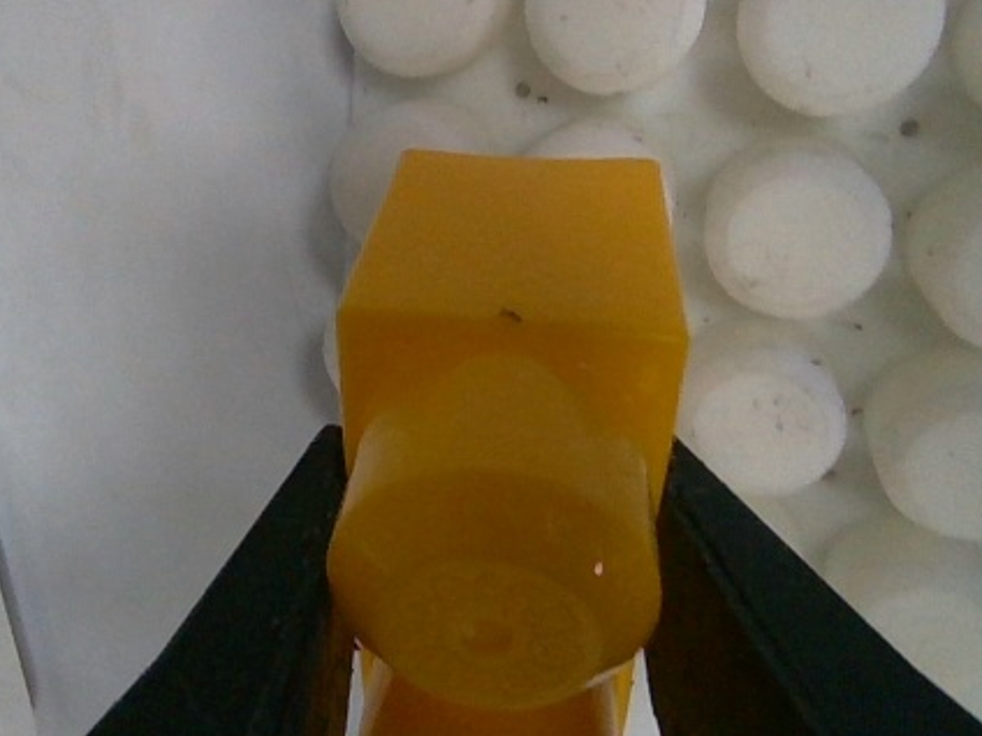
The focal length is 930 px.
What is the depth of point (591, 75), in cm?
14.3
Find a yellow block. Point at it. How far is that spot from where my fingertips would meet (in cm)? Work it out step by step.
Where the fingertips would meet: at (493, 461), depth ≈ 10.2 cm
Yellow block: at (510, 313), depth ≈ 8.2 cm
Forward = object depth − fingertip depth = 8.2 − 10.2 = -2.0 cm
Right of the fingertips ≈ -0.1 cm
Down from the fingertips ≈ -1.7 cm
Total distance = √(forward² + right² + down²) = √((-2.0)² + (-0.1)² + (-1.7)²) = 2.6 cm
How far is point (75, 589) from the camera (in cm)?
25.4
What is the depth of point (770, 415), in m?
0.152
